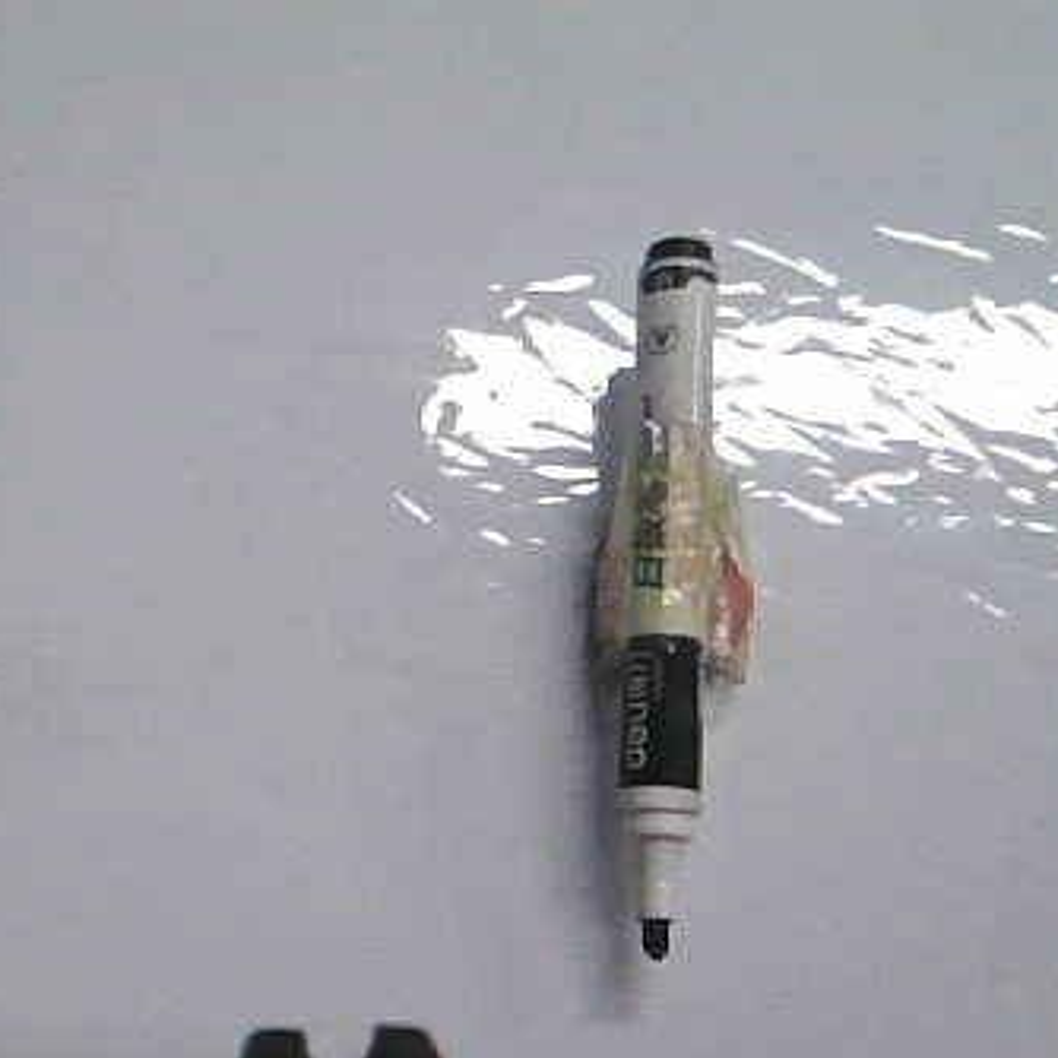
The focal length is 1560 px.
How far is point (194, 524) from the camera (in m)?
0.315
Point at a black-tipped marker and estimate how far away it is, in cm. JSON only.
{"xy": [666, 603], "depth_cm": 28.5}
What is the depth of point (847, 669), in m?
0.309
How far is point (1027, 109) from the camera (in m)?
0.348
